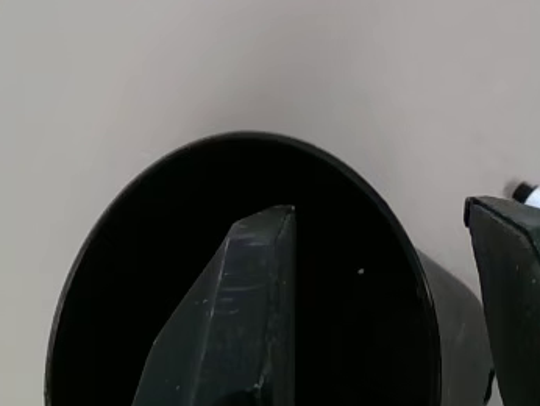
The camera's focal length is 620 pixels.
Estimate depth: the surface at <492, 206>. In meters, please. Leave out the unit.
0.098

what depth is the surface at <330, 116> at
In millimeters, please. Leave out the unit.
252

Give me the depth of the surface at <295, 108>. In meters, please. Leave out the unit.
0.260

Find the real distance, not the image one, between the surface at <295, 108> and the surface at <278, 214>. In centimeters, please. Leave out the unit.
17.1

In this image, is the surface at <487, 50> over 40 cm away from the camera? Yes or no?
No.

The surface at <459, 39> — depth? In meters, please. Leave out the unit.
0.230

